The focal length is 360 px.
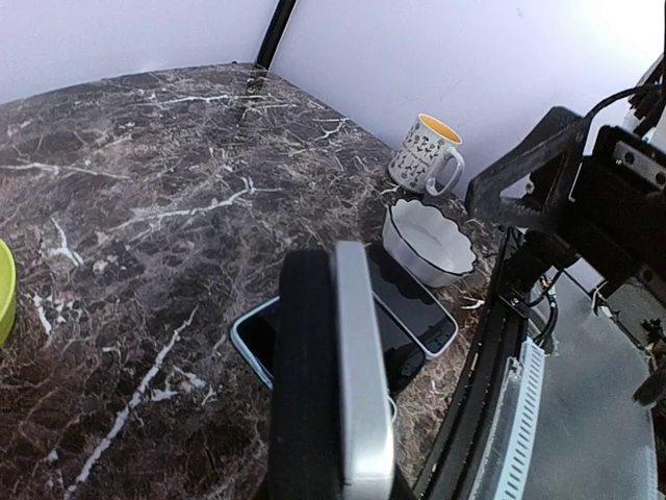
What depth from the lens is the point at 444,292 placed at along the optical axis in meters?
0.450

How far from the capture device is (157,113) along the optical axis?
475 mm

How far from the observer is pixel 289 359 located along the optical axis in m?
0.064

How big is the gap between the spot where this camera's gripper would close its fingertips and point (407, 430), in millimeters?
233

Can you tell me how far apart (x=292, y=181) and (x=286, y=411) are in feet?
1.472

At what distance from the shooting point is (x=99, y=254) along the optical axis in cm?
28.3

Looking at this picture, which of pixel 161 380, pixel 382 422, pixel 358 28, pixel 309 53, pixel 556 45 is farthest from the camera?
pixel 309 53

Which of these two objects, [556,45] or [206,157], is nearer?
[206,157]

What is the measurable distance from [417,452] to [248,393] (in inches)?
6.20

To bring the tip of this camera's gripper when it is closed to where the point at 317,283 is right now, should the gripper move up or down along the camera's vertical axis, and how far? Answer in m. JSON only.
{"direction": "up", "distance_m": 0.047}

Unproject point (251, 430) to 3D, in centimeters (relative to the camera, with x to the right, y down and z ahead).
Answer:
(-5.4, 13.3, 23.9)

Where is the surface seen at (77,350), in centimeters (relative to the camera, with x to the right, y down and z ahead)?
(-18.7, 7.5, 21.9)

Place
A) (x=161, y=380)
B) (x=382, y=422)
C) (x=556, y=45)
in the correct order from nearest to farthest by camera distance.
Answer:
(x=382, y=422) < (x=161, y=380) < (x=556, y=45)

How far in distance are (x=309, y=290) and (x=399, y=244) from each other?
1.168ft

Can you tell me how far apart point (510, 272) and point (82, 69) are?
80.6 centimetres

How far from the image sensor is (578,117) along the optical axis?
0.445 ft

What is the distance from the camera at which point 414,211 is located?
19.29 inches

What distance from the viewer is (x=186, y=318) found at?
0.283 meters

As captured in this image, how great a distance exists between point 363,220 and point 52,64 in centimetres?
56.5

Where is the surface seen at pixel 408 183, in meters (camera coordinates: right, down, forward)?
(0.145, -0.116, 0.597)

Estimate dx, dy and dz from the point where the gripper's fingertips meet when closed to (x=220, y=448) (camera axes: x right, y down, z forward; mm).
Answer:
(-76, 85, 127)

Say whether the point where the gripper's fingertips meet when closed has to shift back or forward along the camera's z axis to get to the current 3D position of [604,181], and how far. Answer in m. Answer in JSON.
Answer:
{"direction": "forward", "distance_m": 0.052}

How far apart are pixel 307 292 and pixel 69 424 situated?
22.9 cm

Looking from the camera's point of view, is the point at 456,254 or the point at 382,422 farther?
the point at 456,254

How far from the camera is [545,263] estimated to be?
19.32 inches

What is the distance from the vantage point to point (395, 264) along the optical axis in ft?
1.398

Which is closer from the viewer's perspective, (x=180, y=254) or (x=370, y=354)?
(x=370, y=354)
